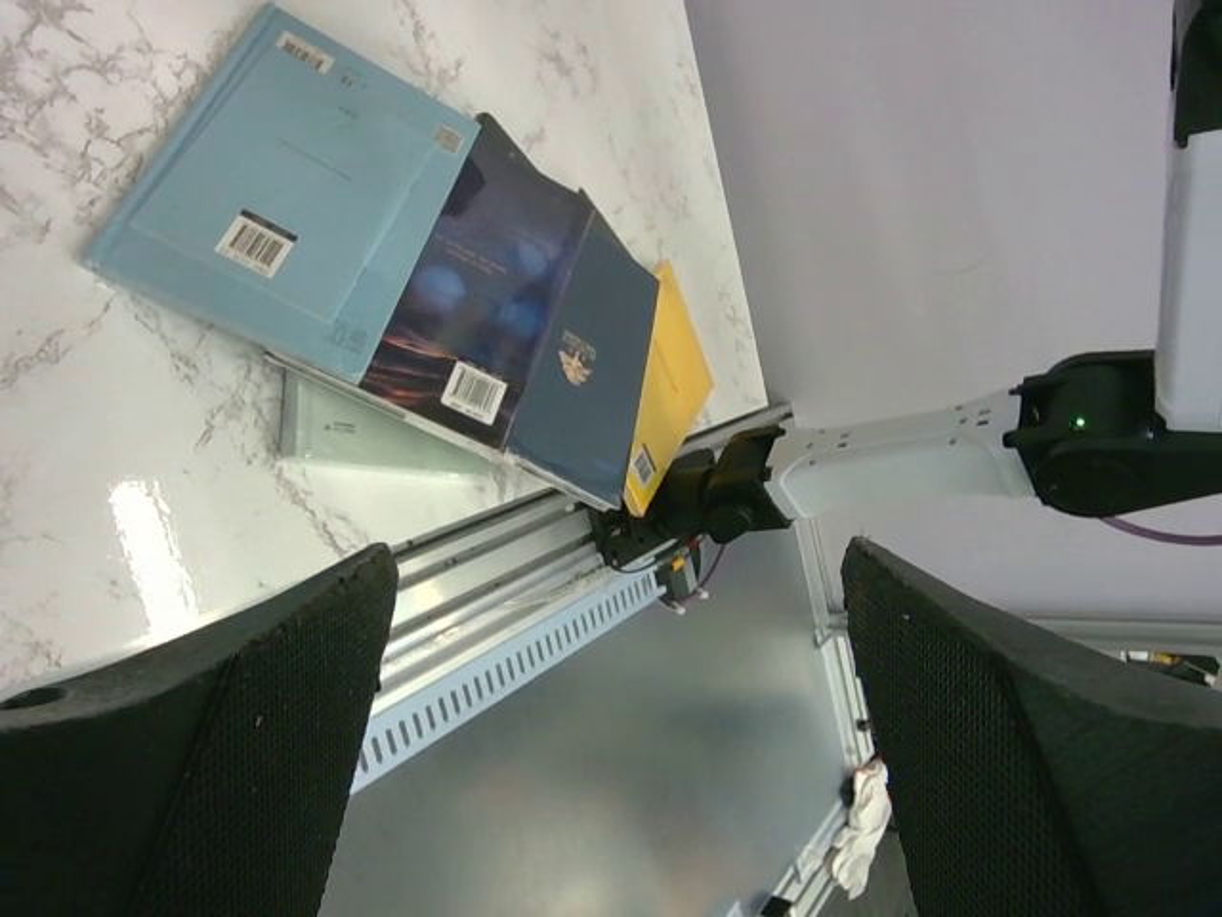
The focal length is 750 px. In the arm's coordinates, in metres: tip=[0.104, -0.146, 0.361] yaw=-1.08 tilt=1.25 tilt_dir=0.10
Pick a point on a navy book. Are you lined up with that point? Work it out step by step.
Navy book: pixel (516, 342)
Spot straight below the gripper: (96, 583)
Offset right in the picture ≈ 0.198 m
Offset up in the picture ≈ 0.160 m
Picture right, in the arm's axes = (cos(yaw), sin(yaw)) = (cos(-1.08), sin(-1.08)) = (0.471, -0.882)
Picture up, in the arm's axes = (-sin(yaw), cos(yaw)) = (0.882, 0.471)
Move = offset right × picture right + offset up × picture up = 0.198 × (0.471, -0.882) + 0.160 × (0.882, 0.471) = (0.234, -0.099) m
Goal = tip + move = (0.104, -0.146) + (0.234, -0.099) = (0.338, -0.245) m
Length of the move = √(0.234² + (-0.099)²) = 0.254 m
Lined up (within 0.02 m)? 0.254 ≥ 0.02, so no
